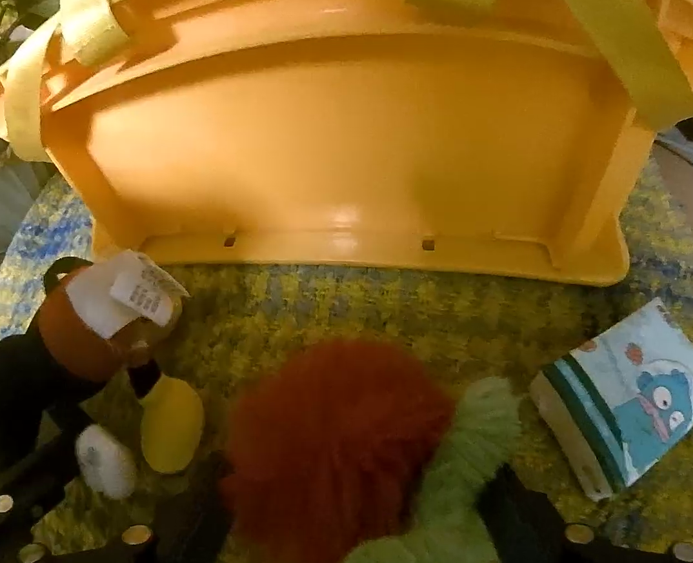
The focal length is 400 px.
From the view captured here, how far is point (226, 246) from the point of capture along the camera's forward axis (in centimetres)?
18.8

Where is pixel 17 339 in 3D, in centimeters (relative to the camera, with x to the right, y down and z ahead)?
(-12.0, 1.5, 10.7)

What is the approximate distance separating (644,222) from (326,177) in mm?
183

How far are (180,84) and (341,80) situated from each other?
56 mm

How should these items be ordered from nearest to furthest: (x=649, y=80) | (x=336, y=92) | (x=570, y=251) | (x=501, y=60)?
(x=649, y=80) < (x=501, y=60) < (x=336, y=92) < (x=570, y=251)

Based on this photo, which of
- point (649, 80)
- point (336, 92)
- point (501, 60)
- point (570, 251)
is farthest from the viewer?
point (570, 251)

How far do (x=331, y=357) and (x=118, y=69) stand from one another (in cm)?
12.2

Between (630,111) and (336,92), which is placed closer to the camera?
(630,111)

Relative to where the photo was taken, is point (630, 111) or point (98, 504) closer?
point (630, 111)

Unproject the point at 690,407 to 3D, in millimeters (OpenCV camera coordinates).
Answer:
(126, 40, 99)

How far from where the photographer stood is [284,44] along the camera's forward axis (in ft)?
0.346

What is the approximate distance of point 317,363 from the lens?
0.336ft

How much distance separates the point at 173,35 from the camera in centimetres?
10.0

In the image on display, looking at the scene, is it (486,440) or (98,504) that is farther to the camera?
(98,504)

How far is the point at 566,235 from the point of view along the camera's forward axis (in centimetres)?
14.6

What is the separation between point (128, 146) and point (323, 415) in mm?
140

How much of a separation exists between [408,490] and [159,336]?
4.03 inches

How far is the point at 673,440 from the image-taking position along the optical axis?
0.314 feet

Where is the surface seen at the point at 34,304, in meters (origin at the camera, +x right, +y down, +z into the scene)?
(-0.210, 0.005, 0.208)

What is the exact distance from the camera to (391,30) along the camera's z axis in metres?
0.091

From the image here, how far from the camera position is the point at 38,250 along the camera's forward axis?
241 millimetres

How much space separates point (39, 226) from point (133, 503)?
0.823ft

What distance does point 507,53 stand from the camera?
95mm
